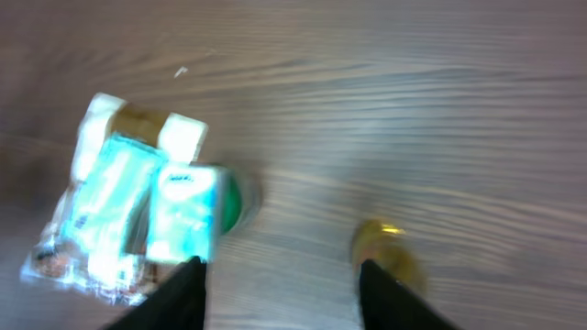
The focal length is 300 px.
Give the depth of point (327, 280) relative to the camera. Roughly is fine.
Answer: Roughly 310 mm
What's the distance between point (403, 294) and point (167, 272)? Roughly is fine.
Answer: Roughly 342 mm
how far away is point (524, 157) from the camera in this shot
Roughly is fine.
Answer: Roughly 275 mm
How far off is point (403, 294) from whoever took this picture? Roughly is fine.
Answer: Roughly 69 mm
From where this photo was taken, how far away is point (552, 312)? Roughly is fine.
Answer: Roughly 268 mm
